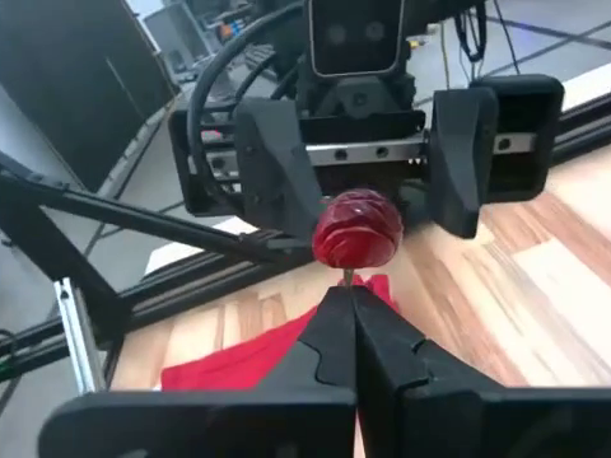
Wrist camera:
Between the small red ridged toy fruit at (358, 229) and point (94, 341), the one closer to the camera is the small red ridged toy fruit at (358, 229).
The estimated depth of point (110, 149) from the camera is 3.77 metres.
The distance from the camera to point (57, 48) is 3.37 metres.
From the lens, point (103, 43) is about 3.63 metres away.
The straight-line distance between the small red ridged toy fruit at (358, 229) and point (94, 341) is 0.48 metres.
Point (110, 149) lies at a distance from point (540, 159) of about 4.10 metres.
A straight line from point (40, 205) to point (57, 48) would be 3.70 metres long.
The photo places point (40, 205) at a depth of 0.44 metres.
